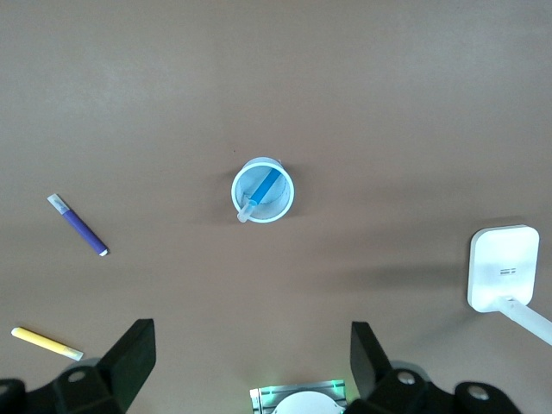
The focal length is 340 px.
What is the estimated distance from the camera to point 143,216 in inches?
23.03

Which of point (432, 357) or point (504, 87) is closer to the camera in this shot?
point (504, 87)

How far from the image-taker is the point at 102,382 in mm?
108

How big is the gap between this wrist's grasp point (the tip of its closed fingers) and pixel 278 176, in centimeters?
40.0

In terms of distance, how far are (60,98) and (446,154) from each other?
2.123ft

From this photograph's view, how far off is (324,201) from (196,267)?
0.26m

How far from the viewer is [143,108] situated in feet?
1.77

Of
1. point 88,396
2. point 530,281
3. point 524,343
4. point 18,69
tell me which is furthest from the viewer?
point 524,343

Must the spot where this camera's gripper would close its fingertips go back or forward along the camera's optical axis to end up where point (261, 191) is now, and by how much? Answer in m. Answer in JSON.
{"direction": "forward", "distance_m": 0.350}

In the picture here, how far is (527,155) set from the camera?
580 millimetres

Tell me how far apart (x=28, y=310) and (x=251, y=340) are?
1.397 ft

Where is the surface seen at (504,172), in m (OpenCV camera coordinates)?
(0.403, -0.063, 0.587)

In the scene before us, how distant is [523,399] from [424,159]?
59.2 cm

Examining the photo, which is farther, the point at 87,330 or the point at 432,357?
the point at 432,357

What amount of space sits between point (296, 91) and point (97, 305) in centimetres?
53.4

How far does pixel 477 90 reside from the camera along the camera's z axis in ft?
1.80

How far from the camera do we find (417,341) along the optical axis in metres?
0.67

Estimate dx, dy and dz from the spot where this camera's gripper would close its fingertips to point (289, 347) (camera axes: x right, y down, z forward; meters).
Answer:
(0.033, 0.218, 0.503)

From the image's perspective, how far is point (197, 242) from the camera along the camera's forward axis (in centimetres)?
60.2

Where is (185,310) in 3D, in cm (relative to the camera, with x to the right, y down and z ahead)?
(-17.8, 19.4, 63.6)

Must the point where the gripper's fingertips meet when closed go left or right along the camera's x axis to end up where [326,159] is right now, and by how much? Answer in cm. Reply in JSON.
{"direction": "right", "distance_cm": 9.3}

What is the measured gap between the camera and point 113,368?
113 millimetres

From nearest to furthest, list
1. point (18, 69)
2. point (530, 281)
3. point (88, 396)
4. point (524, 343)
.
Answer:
point (88, 396) < point (18, 69) < point (530, 281) < point (524, 343)

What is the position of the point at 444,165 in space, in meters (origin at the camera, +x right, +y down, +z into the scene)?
(0.291, -0.075, 0.580)

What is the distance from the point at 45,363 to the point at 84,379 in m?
0.73

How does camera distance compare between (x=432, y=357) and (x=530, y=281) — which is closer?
(x=530, y=281)

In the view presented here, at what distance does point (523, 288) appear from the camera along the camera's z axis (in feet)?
2.05
